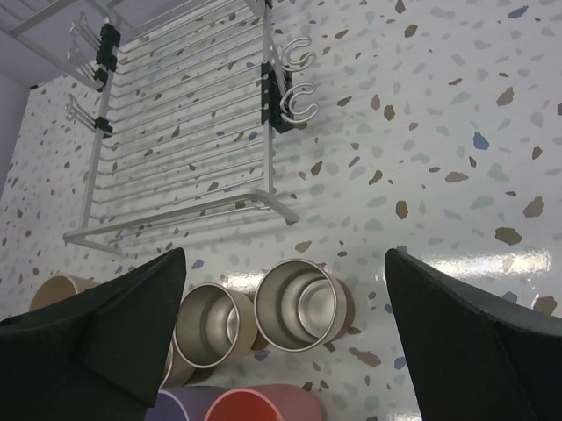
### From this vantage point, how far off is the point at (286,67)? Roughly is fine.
approx. 0.41 metres

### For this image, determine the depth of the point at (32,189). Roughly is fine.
approx. 0.69 metres

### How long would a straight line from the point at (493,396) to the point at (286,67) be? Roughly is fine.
approx. 0.40 metres

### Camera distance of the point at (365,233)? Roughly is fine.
approx. 0.37 metres

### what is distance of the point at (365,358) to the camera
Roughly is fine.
approx. 0.33 metres

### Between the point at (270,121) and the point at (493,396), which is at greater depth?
the point at (270,121)

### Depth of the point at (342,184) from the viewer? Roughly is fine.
approx. 0.40 metres

